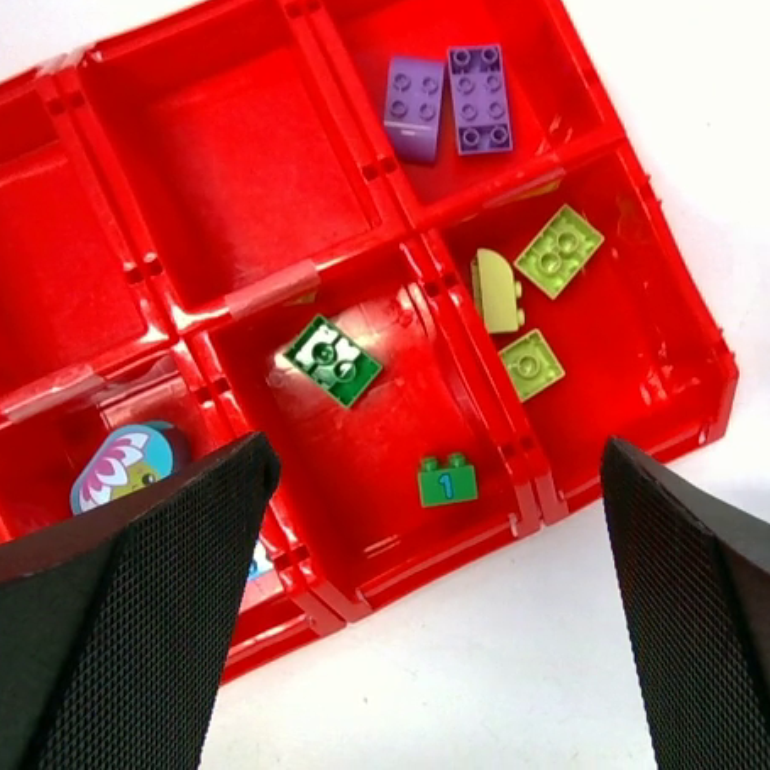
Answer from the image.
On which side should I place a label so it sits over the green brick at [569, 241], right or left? right
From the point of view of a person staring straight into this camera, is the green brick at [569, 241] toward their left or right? left
